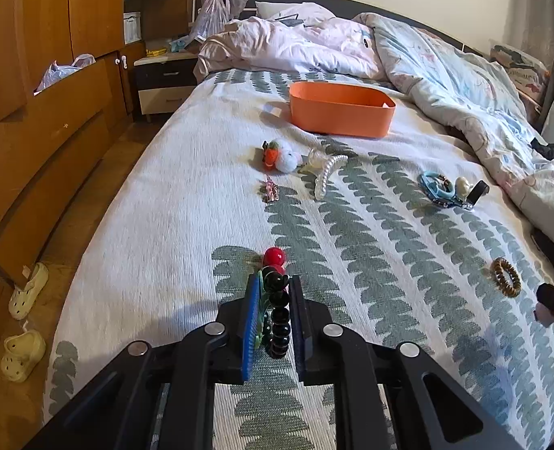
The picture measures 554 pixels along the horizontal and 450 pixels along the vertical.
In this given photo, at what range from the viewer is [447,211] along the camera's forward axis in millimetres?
279

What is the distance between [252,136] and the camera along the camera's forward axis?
1.240 feet

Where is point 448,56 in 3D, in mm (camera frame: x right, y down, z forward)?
(899, -863, 836)

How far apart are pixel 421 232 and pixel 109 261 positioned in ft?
1.13

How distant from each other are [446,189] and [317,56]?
66.3 centimetres

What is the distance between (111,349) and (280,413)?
5.45 inches

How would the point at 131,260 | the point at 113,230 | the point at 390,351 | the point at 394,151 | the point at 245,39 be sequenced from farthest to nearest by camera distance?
the point at 245,39
the point at 394,151
the point at 113,230
the point at 131,260
the point at 390,351

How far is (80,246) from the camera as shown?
692 mm

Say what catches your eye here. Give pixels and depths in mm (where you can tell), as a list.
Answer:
- red bead clip (274, 257): 213 mm
- bedspread (172, 239): 227 mm
- black bead bracelet (279, 320)
- orange bin (340, 108): 374 mm

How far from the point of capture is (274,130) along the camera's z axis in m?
0.41

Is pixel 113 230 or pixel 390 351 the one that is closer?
pixel 390 351

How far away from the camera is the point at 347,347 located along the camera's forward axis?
6.7 cm

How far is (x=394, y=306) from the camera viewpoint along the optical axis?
20.1cm

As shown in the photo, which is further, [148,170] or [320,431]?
[148,170]

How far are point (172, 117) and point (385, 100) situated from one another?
18.32 inches

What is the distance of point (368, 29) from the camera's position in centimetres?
84.2

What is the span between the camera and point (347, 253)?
24.2 cm

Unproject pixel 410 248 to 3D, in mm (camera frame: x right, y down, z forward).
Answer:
(146, 26, 245)
